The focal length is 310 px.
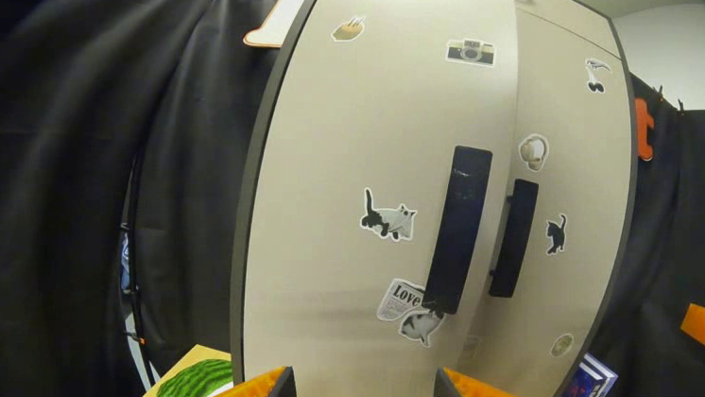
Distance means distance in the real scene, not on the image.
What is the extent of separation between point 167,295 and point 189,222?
9.10 inches

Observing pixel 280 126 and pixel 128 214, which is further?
pixel 128 214

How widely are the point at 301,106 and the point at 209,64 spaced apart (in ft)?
2.287

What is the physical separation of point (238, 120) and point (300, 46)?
22.64 inches

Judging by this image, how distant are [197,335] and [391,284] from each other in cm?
76.8

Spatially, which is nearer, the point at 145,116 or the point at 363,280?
the point at 363,280

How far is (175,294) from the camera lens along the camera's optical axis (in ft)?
2.156

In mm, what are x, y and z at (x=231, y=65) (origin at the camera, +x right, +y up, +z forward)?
(-321, 409, 688)

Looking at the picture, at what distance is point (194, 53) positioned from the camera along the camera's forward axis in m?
0.665

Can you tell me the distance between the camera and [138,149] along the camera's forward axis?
0.622m

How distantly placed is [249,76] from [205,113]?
0.155 m

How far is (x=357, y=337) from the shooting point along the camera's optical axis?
16.5 centimetres

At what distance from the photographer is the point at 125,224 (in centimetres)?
61.5

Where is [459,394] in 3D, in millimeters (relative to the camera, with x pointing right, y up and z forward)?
(45, -92, 96)

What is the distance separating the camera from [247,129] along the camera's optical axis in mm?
695

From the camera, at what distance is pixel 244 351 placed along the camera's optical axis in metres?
0.189

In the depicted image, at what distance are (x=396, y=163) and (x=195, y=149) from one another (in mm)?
672

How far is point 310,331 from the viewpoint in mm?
174

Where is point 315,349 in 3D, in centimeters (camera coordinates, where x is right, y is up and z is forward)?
(-2.6, -11.0, 17.3)

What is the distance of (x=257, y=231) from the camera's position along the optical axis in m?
0.186

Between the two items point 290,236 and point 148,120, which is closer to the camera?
point 290,236
